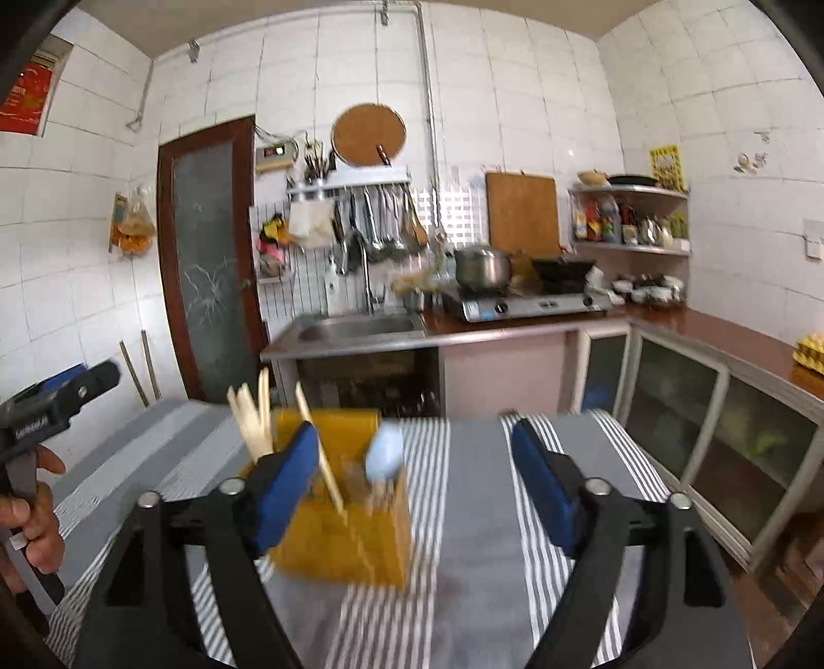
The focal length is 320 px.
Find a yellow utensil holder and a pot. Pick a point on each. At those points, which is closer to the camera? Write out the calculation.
Yellow utensil holder: pixel (345, 534), depth: about 21.4 cm
Pot: pixel (481, 268), depth: about 119.0 cm
Comparison: 21.4 < 119.0
Closer: yellow utensil holder
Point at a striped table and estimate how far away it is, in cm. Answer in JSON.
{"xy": [473, 514], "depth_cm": 33.1}
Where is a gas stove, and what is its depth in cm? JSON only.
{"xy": [531, 303], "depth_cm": 113.7}
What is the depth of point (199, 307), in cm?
144.8
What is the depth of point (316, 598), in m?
0.22
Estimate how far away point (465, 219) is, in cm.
148.9
